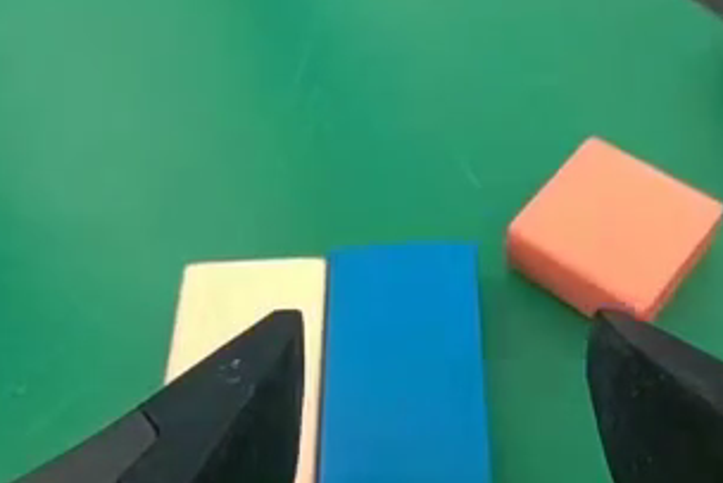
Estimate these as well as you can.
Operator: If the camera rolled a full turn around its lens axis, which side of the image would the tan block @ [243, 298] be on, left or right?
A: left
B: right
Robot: A: left
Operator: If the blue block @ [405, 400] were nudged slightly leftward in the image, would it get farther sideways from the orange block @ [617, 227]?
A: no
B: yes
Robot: B: yes
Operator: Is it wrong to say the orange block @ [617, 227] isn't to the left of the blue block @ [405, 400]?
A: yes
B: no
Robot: B: no
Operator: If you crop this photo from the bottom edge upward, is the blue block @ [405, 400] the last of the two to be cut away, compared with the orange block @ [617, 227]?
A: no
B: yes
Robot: A: no
